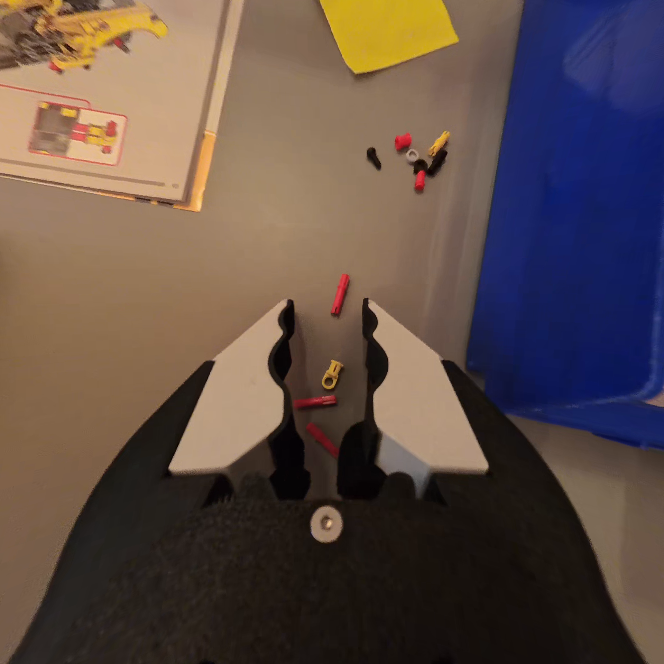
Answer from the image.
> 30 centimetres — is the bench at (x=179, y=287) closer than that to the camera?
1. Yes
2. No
1.
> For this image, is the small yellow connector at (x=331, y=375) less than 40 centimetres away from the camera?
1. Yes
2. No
1.
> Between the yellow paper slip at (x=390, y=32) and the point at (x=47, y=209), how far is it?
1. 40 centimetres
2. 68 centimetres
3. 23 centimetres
3.
